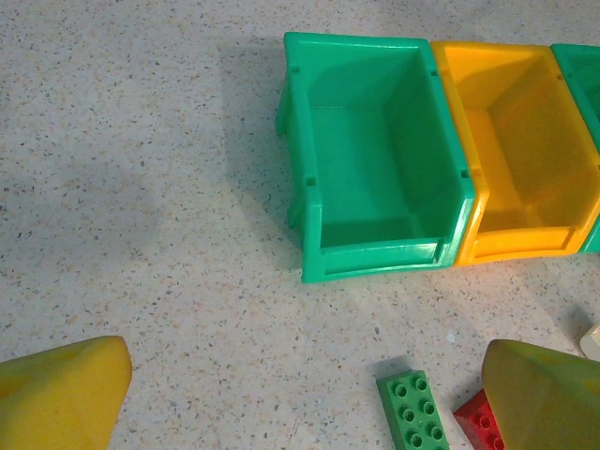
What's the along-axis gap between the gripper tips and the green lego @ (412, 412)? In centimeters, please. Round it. 10 centimeters
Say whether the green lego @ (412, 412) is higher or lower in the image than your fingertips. lower
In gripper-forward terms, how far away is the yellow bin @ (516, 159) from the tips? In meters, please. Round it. 0.28 meters
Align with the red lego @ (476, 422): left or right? right
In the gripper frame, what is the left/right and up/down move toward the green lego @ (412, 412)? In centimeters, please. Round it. 8 centimeters right; 16 centimeters down
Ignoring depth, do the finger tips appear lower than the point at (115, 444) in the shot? no
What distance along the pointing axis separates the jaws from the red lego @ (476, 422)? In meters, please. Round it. 0.10 meters
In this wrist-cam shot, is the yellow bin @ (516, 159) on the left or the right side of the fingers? right
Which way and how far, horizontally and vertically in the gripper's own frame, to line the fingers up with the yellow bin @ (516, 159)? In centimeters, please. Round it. 21 centimeters right; 3 centimeters down
